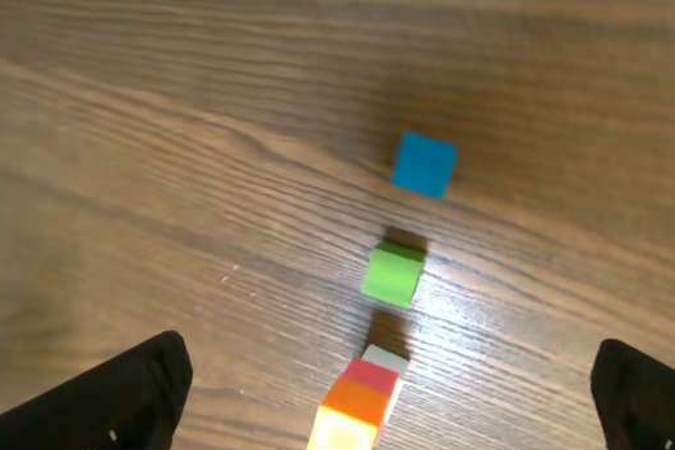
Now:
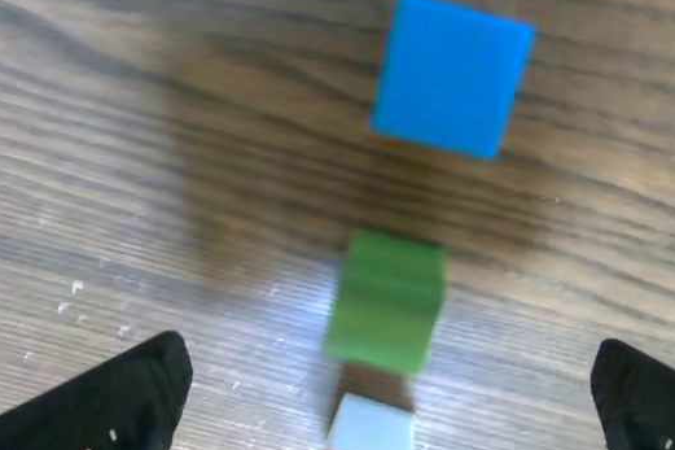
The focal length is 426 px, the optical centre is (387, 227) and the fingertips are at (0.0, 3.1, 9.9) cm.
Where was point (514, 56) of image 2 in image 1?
[448, 158]
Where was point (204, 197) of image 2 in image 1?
[309, 221]
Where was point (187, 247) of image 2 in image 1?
[297, 248]
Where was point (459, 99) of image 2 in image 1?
[425, 174]
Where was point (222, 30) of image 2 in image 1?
[330, 144]
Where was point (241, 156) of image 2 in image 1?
[330, 201]
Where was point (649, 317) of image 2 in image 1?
[542, 301]
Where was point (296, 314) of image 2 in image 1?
[346, 290]
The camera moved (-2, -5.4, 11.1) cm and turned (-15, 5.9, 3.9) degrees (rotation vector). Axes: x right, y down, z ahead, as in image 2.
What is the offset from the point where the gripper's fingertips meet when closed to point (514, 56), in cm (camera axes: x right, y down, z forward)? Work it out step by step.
In image 1: (448, 158)
Lens distortion: small
Without the rotation = (448, 158) rotated by (15, -5.9, -3.9) degrees = (398, 34)
Parallax in x = 398 − 514 = -116 px
Pixels from centre = 398 − 387 = 11 px
Depth = (focal length × move right − pixels from centre × move ahead) ÷ parallax = (426 × (-2) − 11 × 11.1) ÷ (-116) = (-852 − 122.1) ÷ (-116) = -974.1 ÷ (-116) = 8.4 cm
Right of the camera = (x − centre x) × depth ÷ focal length = (514 − 387) × 8.4 ÷ 426 = 2.5 cm
Down from the camera = (y − centre y) × depth ÷ focal length = (56 − 227) × 8.4 ÷ 426 = -3.4 cm
Offset = (right, down, depth) − fingertips = (2.5, -3.4, 8.4) − (0.0, 3.1, 9.9) = (2.5, -6.5, -1.5) cm
Between the fingers? no
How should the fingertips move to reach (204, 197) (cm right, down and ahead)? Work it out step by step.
In image 1: (309, 221)
Lens distortion: small
Without the rotation = (309, 221) rotated by (15, -5.9, -3.9) degrees = (254, 112)
Parallax in y = 112 − 197 = -85 px
Pixels from centre = 112 − 227 = -115 px
Depth = (focal length × move down − pixels from centre × move ahead) ÷ parallax = (426 × (-5.4) − (-115) × 11.1) ÷ (-85) = (-2300.4 − (-1276.5)) ÷ (-85) = -1023.9 ÷ (-85) = 12.0 cm
Right of the camera = (x − centre x) × depth ÷ focal length = (204 − 387) × 12.0 ÷ 426 = -5.2 cm
Down from the camera = (y − centre y) × depth ÷ focal length = (197 − 227) × 12.0 ÷ 426 = -0.8 cm
Offset = (right, down, depth) − fingertips = (-5.2, -0.8, 12.0) − (0.0, 3.1, 9.9) = (-5.2, -3.9, 2.1) cm
Between the fingers? no
